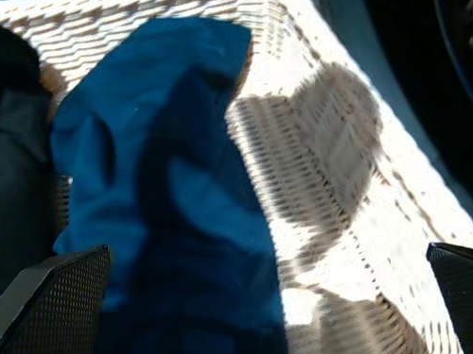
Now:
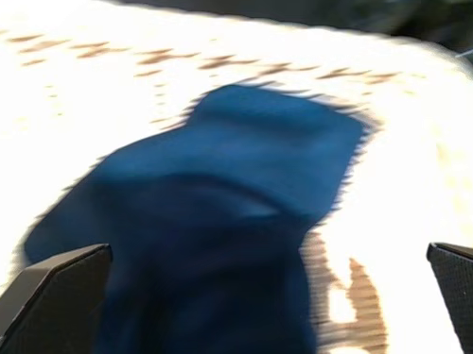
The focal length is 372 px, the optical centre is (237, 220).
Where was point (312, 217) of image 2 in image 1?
[216, 75]
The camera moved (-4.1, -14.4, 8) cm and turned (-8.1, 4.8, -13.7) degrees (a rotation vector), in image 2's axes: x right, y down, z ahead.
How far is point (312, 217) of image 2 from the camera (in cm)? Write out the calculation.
Same point in image 1: (216, 75)
Lens distortion: small
Corrected for the turn = (216, 75) rotated by (8.1, -4.8, 13.7) degrees = (226, 5)
Parallax in y = 5 - 217 = -212 px
Pixels from centre = 5 - 220 = -215 px
Depth = (focal length × move down - pixels from centre × move ahead) / parallax = (372 × (-14.4) - (-215) × 8) / (-212) = (-5356.8 - (-1720)) / (-212) = -3636.8 / (-212) = 17.2 cm
